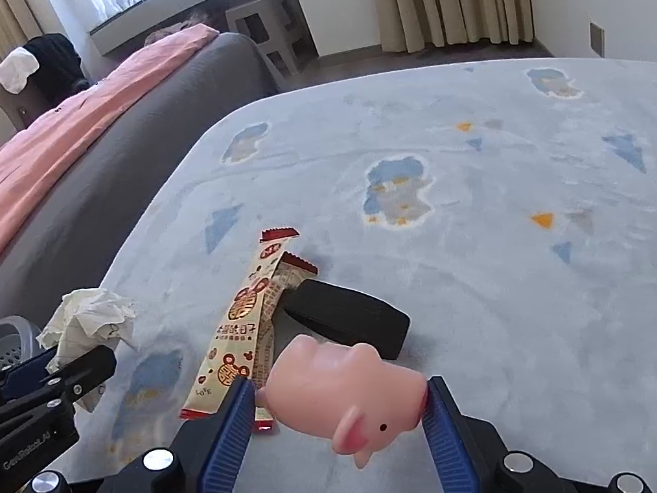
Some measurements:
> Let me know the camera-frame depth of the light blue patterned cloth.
7.2 inches
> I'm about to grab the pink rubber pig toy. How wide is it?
1.1 inches
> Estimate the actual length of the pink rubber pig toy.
1.7 inches
